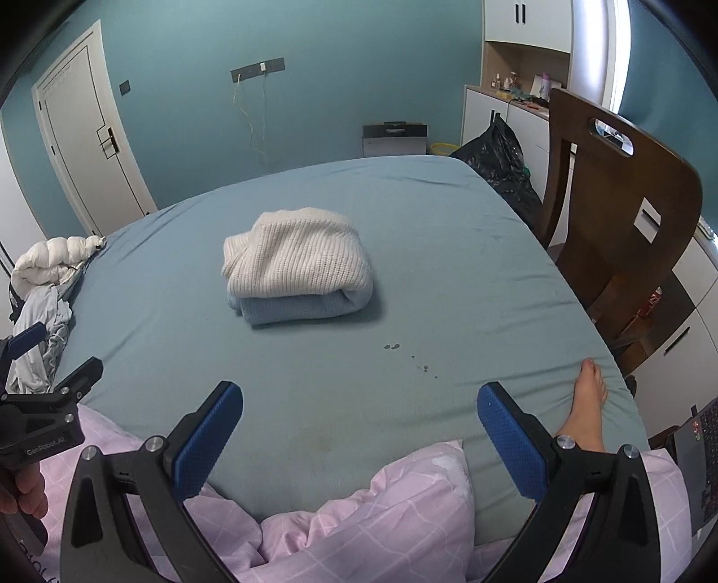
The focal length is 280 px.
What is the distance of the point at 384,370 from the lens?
50.3 centimetres

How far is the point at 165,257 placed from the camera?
764mm

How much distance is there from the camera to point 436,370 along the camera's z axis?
501 millimetres

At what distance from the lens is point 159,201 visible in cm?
149.0

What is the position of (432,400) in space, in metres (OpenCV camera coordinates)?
(0.127, 0.168, 0.461)

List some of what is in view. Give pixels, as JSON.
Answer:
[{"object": "dark brown wooden chair", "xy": [624, 206]}]

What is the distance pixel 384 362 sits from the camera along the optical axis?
0.514m

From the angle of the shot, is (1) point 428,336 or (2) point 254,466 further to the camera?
(1) point 428,336

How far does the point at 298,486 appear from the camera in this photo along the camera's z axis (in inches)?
14.30

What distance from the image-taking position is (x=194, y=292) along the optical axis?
0.647 meters

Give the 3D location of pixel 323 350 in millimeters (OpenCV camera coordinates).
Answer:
(-73, 86, 532)

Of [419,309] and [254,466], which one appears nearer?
[254,466]

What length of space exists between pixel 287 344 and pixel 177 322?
31.5cm

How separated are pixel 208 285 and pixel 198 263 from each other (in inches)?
5.30

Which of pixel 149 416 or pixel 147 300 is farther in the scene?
pixel 147 300

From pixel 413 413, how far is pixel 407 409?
12 mm

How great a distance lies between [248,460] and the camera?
38.7cm

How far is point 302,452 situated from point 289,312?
0.936ft
